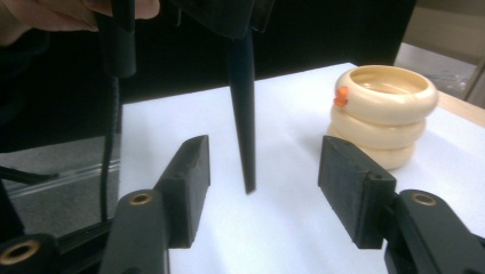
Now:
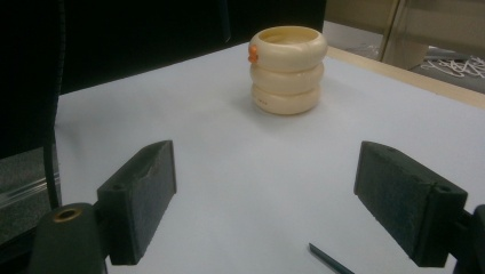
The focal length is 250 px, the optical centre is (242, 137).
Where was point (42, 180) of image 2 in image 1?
[100, 166]
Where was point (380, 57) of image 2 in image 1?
[467, 91]
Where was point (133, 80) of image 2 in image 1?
[200, 96]
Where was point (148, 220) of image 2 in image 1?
on the gripper
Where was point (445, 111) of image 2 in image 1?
out of view
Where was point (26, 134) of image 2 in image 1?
[97, 121]
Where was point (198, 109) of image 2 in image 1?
[263, 142]
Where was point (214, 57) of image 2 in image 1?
[284, 81]
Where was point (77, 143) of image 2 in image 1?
[139, 160]
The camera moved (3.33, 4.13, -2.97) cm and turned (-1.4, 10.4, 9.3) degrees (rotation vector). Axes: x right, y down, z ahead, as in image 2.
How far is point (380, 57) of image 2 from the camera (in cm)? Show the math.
Same point in image 1: (467, 91)
Lens distortion: small
Corrected for the turn = (467, 91) rotated by (1.4, -10.4, -9.3) degrees = (388, 63)
Parallax in x = 388 − 380 = 8 px, too small to triangulate
Estimated depth ≈ 160.8 cm
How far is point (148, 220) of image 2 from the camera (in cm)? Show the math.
Same point in image 1: it moves with the camera, so can't triangulate
Estimated depth ≈ 7.5 cm
